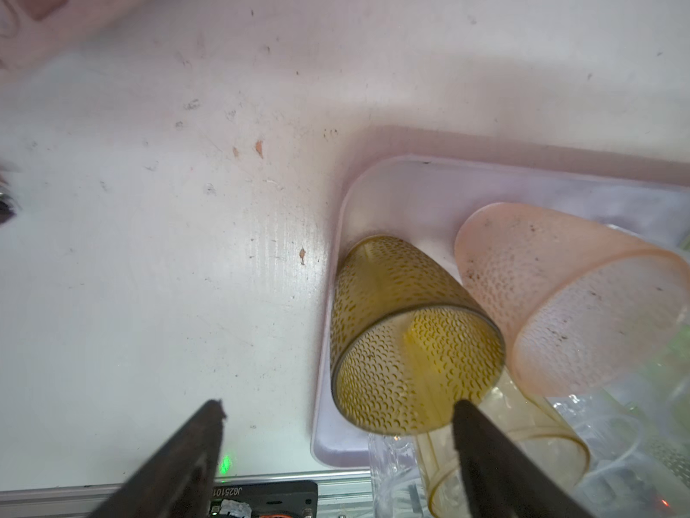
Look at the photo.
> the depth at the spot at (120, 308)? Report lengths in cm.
about 18.1 centimetres
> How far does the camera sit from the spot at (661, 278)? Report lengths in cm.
about 12.0 centimetres
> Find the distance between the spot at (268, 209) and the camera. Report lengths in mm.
about 162 millimetres
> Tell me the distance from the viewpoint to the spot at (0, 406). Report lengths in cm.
about 20.8 centimetres
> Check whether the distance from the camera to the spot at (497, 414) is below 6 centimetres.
no
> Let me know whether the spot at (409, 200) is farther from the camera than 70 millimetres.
yes
